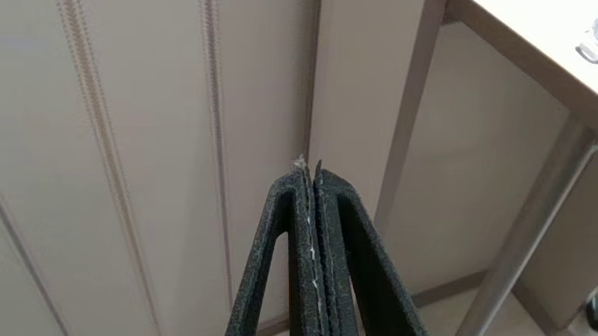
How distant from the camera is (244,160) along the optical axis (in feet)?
2.13

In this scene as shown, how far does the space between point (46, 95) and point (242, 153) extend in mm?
234

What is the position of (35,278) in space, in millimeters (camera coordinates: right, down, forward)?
(-307, 128, 607)

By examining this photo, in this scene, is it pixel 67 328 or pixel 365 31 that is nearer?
pixel 365 31

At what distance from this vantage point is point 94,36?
46.2cm

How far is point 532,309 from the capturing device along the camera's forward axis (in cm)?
98.2

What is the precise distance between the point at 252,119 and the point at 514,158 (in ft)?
1.49

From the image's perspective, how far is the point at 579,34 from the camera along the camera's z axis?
319 mm

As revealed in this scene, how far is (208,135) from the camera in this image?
598 millimetres

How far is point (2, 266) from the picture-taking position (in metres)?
0.57

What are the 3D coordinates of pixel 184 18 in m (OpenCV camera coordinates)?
(-0.104, -0.134, 0.494)

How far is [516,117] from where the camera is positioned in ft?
2.56

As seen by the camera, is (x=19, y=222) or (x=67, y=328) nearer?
(x=19, y=222)

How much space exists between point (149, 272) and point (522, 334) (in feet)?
2.21

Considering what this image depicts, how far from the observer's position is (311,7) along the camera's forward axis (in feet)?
1.82

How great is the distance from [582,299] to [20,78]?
34.30 inches

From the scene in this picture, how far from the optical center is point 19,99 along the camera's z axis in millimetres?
464

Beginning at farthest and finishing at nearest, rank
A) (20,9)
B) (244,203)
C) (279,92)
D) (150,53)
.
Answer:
1. (244,203)
2. (279,92)
3. (150,53)
4. (20,9)

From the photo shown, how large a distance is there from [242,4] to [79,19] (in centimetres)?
14.7

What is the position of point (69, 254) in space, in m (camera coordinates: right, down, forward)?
(-0.267, 0.100, 0.610)

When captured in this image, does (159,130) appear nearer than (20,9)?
No

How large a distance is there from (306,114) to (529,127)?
371mm

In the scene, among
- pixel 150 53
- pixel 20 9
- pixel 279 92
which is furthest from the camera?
pixel 279 92
